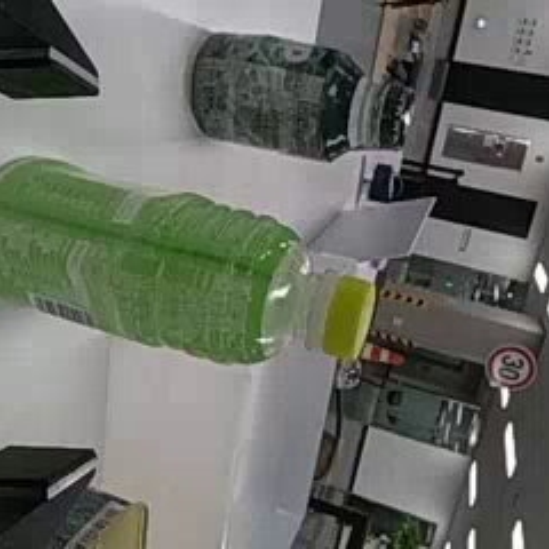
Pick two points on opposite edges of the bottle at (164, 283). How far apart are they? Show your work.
Actual size ~ 5.8 cm
Opposite edges: (150, 343), (188, 192)
Size in the image = sqrt((188 - 150)**2 + (343 - 192)**2) = 156 px
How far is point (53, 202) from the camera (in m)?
0.18
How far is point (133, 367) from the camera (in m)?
0.29
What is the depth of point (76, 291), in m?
0.18
